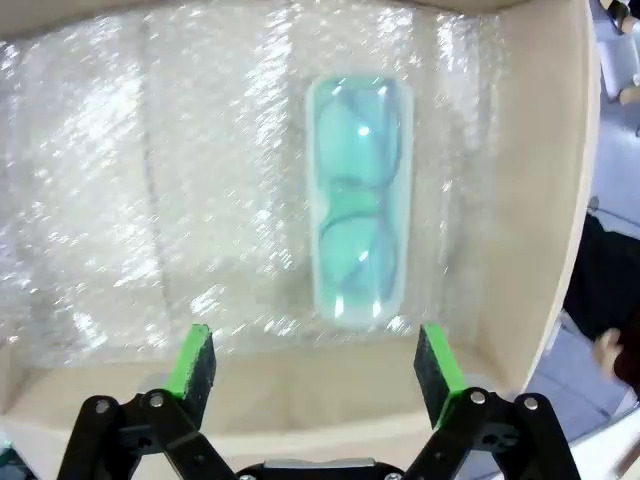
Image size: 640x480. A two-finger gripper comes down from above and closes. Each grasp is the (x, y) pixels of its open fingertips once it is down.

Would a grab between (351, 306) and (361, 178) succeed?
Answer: No

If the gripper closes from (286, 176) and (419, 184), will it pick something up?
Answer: Yes

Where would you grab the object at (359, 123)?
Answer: [[292, 211], [416, 204]]

